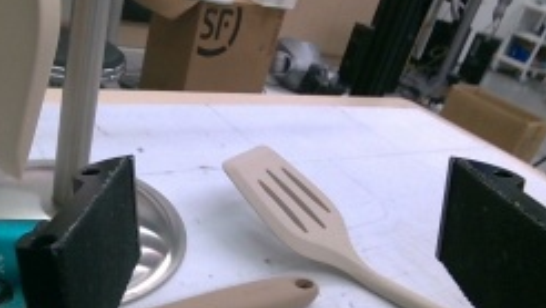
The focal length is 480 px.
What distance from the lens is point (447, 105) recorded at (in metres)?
2.341

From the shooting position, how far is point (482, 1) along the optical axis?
3503 millimetres

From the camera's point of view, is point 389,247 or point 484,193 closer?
point 484,193

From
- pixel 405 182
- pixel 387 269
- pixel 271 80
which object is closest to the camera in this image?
pixel 387 269

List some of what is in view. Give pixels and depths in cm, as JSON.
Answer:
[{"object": "skimmer handle", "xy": [218, 306], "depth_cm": 24.5}]

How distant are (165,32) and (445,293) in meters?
1.732

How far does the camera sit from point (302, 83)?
8.644ft

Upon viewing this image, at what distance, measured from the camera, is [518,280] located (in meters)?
0.078

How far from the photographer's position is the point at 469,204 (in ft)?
0.305

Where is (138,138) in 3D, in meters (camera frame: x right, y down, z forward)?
(-0.118, -0.014, 0.418)

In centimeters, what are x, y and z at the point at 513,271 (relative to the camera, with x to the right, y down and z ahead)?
(3.9, 1.9, 8.0)

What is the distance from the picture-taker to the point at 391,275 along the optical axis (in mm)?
345

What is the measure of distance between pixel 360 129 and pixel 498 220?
53.1 centimetres

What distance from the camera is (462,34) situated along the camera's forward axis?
353.1 cm

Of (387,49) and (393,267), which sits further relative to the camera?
(387,49)

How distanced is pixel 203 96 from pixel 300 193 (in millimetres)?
289

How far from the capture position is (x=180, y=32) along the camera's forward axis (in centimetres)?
183.3

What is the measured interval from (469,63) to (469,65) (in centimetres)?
2.8
